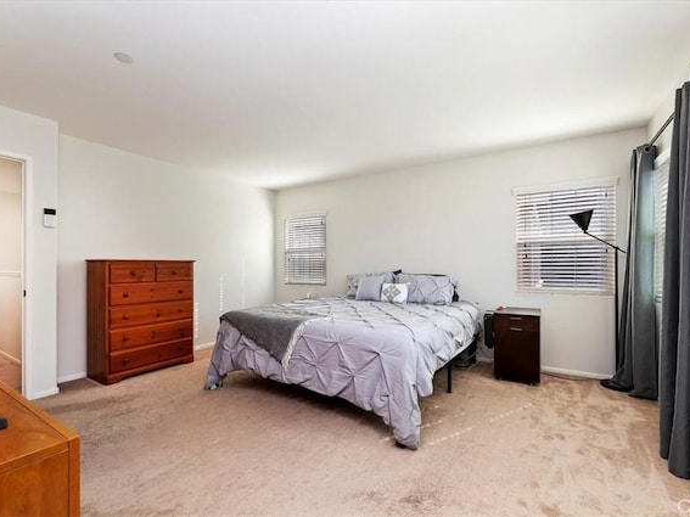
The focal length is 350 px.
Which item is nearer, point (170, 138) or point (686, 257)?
point (686, 257)

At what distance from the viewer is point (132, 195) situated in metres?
4.20

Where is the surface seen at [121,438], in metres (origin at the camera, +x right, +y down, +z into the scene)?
(-1.49, 1.20, 2.40)

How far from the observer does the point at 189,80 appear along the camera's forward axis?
2.54 metres

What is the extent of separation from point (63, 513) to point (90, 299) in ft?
11.3

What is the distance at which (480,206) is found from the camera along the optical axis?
13.6 ft

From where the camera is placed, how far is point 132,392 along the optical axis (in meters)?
3.26

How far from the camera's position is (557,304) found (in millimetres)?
3689

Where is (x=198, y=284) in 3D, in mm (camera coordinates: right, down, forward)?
(-1997, 350, 4892)

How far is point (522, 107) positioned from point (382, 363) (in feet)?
7.85

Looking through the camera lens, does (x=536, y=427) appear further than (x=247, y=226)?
No

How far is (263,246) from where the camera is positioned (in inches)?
233

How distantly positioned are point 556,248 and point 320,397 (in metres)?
2.88

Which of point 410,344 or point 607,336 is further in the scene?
point 607,336

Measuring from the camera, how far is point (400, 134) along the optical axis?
11.6 feet

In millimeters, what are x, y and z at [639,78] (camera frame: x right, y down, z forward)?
(2119, -1295, 2463)

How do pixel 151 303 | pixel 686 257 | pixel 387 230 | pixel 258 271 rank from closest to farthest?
pixel 686 257
pixel 151 303
pixel 387 230
pixel 258 271

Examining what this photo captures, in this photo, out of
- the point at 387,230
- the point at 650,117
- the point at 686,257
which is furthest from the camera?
the point at 387,230

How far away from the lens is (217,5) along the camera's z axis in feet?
5.93

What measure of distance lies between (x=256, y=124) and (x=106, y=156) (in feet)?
6.35

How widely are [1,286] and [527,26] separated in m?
6.51

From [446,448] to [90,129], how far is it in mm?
4163

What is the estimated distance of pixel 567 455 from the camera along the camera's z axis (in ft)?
6.86
